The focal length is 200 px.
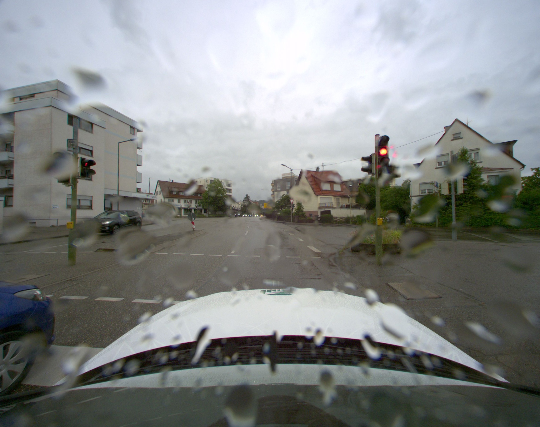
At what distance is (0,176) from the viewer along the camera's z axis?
21732 mm

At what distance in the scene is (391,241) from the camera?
6862mm

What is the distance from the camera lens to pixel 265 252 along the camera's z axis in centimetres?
774

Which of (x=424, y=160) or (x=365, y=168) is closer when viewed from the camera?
(x=365, y=168)

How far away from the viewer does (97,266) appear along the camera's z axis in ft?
18.2

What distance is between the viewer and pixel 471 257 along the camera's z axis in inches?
227

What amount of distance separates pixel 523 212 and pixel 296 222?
21481 millimetres

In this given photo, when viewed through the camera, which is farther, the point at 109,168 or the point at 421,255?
the point at 109,168

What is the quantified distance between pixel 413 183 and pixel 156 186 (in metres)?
77.2

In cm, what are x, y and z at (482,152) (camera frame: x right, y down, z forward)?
(2038, -576, 1971)

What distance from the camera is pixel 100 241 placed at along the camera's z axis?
1043 cm

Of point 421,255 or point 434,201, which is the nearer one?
point 421,255

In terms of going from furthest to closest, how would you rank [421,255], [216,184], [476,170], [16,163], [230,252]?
[216,184] → [16,163] → [476,170] → [230,252] → [421,255]

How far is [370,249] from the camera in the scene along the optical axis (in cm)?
675

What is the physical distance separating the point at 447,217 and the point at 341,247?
57.0 ft

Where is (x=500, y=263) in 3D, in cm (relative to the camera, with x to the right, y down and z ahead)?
(565, 126, 504)

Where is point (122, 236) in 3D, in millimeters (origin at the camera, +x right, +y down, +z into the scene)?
(-9495, 1514, 12670)

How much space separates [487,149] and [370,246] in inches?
893

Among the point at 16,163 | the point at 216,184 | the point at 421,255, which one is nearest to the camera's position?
the point at 421,255

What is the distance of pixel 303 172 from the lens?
117 feet

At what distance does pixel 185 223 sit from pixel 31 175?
19891 millimetres

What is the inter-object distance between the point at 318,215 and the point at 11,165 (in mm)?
35761

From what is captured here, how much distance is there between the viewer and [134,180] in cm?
3104
